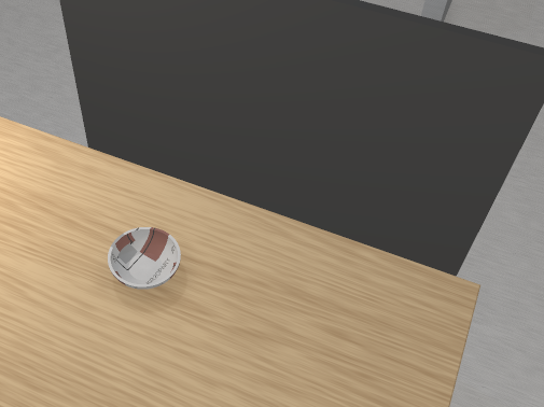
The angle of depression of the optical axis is 51 degrees.
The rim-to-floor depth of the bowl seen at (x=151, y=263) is 2.8 centimeters.
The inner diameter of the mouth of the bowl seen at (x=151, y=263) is 10.0 centimeters.
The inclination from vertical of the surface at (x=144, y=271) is 90 degrees.
